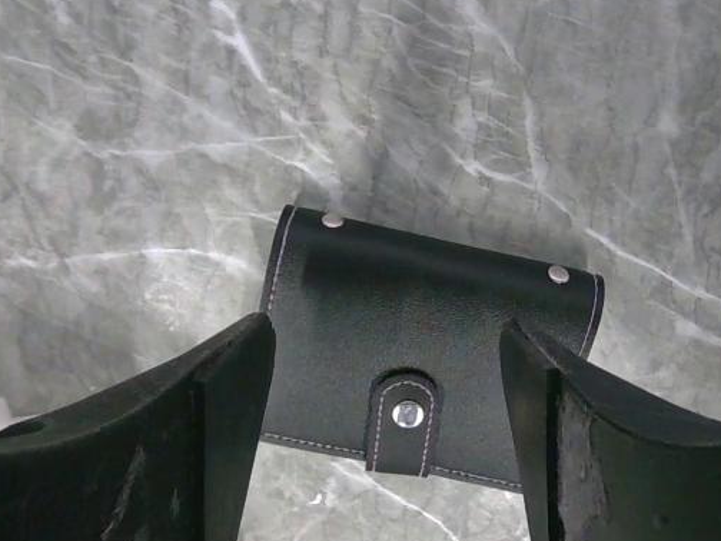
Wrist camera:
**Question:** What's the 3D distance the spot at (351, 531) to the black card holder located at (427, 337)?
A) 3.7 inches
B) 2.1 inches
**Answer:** A

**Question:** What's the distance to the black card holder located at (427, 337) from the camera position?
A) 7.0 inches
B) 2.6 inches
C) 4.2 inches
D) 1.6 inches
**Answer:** A

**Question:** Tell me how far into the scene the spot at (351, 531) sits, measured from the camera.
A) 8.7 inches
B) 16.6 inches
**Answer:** A

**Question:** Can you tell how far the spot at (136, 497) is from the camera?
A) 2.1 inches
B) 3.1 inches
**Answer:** B

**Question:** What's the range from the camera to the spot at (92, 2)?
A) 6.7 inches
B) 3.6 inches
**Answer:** A

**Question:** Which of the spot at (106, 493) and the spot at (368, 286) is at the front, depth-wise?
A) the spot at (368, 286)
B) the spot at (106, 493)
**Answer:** B

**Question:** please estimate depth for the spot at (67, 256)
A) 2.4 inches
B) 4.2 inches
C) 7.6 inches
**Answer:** C

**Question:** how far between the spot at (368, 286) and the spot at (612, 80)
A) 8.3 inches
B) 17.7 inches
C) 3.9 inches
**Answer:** C

